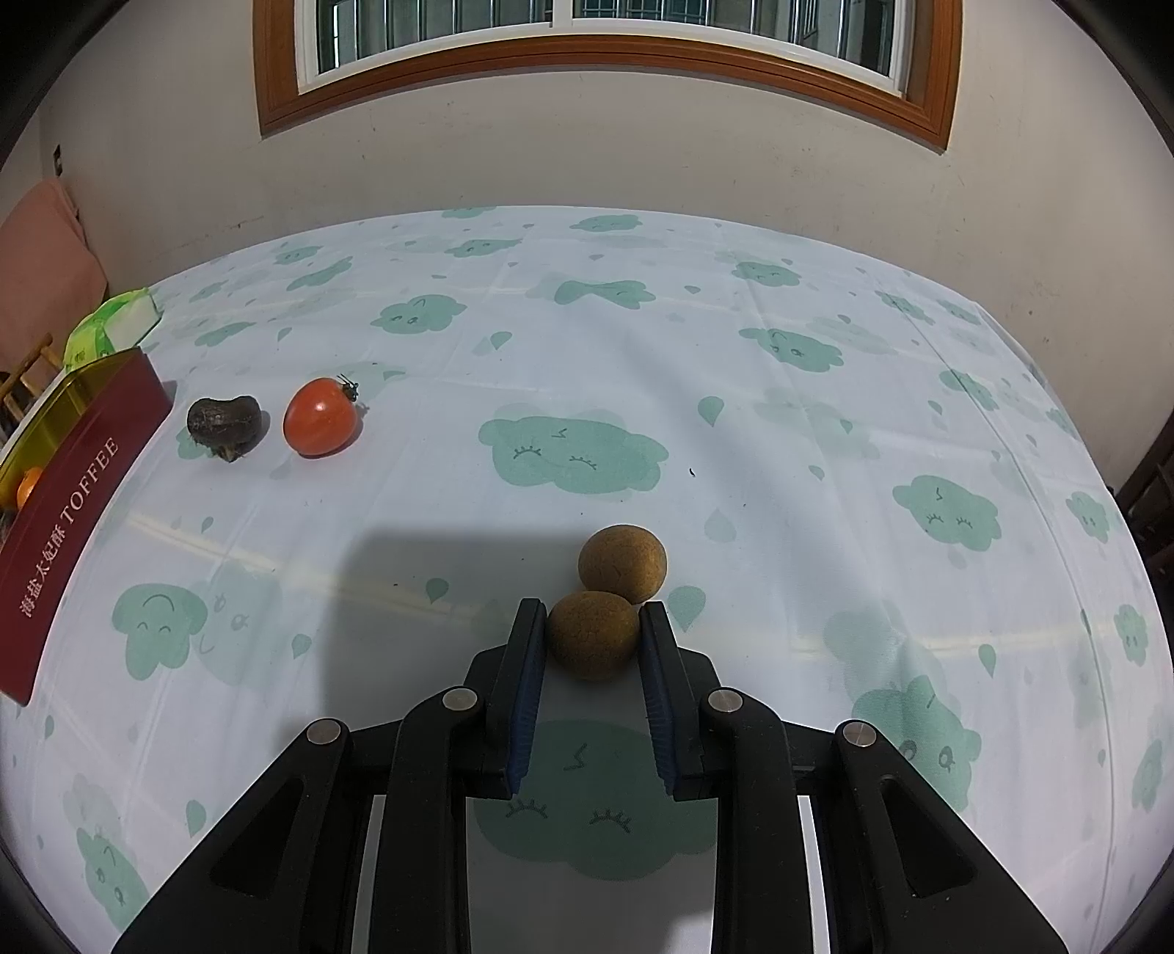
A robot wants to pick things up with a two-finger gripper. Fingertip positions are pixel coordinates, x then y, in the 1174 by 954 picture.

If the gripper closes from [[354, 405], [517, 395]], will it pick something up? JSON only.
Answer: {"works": false, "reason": "finger_hits_object"}

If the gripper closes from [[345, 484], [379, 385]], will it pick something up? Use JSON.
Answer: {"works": false, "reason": "slips"}

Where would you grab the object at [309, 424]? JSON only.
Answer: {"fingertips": [[258, 451], [401, 403]]}

